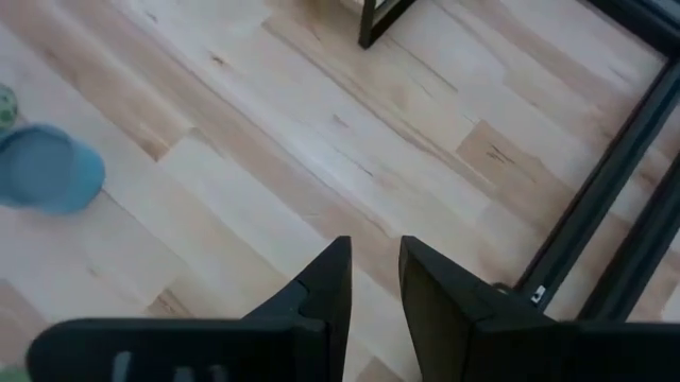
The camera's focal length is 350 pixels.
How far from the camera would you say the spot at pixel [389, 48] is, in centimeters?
I'd say 32.4 cm.
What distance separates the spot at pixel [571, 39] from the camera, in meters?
Somewhere near 0.338 m.
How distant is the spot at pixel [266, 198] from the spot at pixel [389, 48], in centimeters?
It comes to 18.1 cm.
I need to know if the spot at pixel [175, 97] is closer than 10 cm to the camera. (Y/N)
N
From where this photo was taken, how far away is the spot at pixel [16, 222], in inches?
10.6 in, roughly.
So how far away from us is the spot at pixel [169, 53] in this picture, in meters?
The camera is 0.309 m from the spot at pixel [169, 53].
